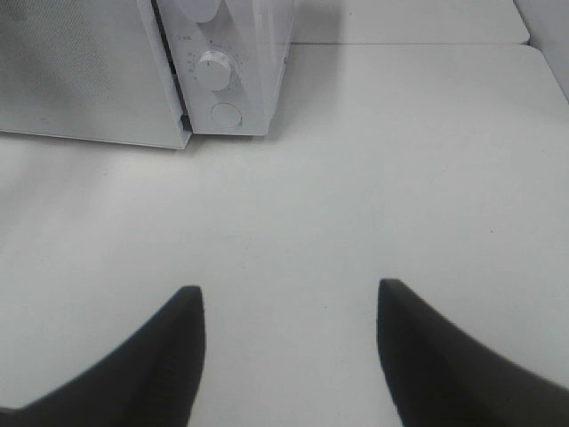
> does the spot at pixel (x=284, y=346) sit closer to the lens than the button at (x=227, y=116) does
yes
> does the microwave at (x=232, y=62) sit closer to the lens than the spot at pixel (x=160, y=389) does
no
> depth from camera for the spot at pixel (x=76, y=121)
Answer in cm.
It's roughly 52.6 centimetres from the lens.
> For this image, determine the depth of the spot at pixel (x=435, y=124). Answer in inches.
It's 21.4 inches away.
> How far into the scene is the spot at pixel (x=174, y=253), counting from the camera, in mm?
431 millimetres, roughly.
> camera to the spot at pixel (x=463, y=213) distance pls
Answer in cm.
44.9 centimetres.
